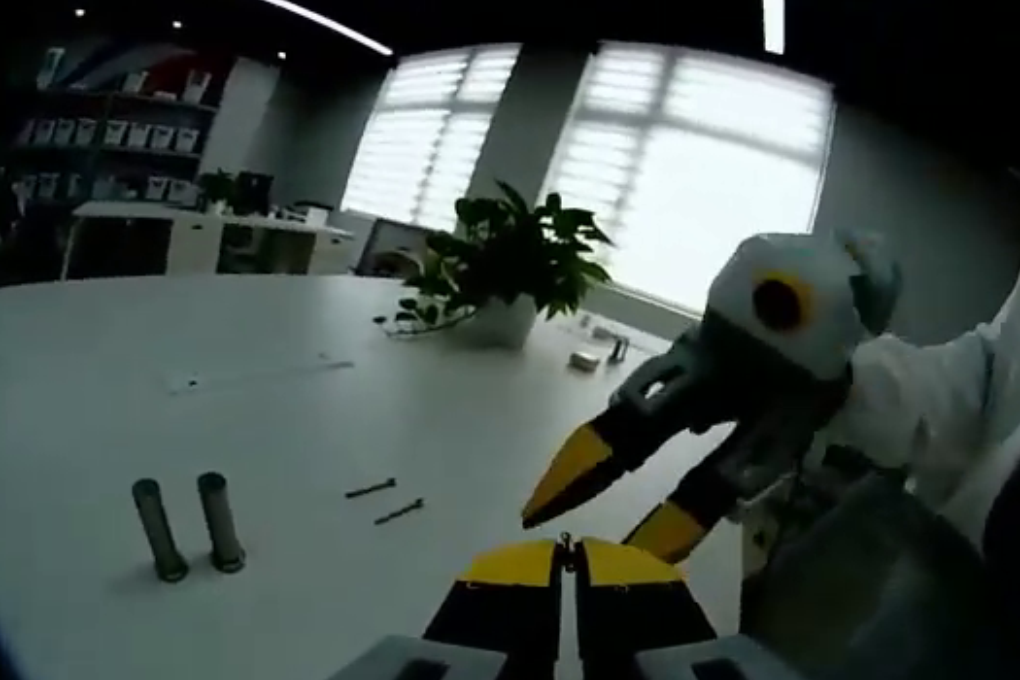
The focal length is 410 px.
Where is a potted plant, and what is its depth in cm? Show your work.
Position in the image: (519, 261)
Endpoints: (428, 254), (609, 277)
Size in pixels = √((609 - 428)² + (277 - 254)²) = 182 px
Actual size ≈ 40.0 cm
Distance from the camera = focal length · actual size / size in pixels = 410 · 40.0 / 182 = 90.1 cm
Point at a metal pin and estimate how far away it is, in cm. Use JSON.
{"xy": [230, 546], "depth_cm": 17.6}
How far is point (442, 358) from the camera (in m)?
0.718
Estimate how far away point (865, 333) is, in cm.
15.0
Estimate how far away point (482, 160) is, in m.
2.850
